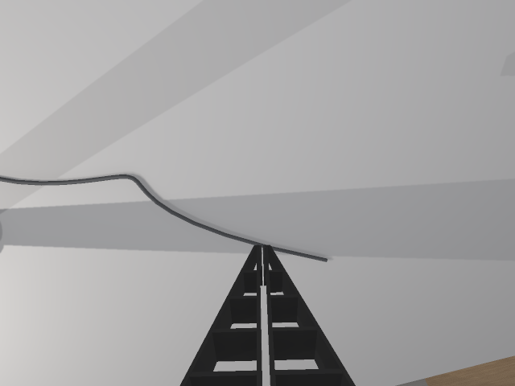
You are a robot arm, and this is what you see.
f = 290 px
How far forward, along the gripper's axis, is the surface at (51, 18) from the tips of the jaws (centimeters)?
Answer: 10.8
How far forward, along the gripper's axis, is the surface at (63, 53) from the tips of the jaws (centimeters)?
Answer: 10.8
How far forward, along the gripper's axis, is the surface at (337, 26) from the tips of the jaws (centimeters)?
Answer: 10.5
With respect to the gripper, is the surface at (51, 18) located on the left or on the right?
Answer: left
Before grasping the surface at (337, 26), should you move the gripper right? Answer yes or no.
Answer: Yes
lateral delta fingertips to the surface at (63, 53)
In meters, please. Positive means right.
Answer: -0.154
